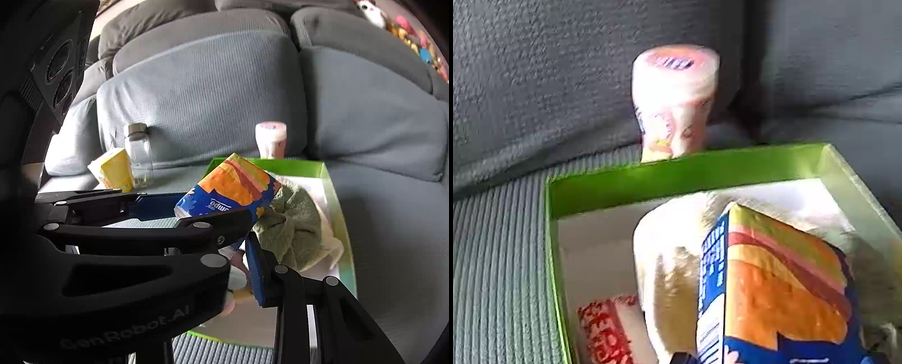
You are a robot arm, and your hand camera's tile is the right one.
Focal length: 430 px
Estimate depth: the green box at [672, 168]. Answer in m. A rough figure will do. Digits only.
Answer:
0.28
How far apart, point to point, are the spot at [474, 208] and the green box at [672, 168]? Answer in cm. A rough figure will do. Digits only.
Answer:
20
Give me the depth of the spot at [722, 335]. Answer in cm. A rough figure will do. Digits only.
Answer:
10
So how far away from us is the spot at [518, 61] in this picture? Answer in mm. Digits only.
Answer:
321
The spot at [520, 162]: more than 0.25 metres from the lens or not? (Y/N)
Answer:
Y
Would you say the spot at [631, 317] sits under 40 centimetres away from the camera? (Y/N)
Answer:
Y
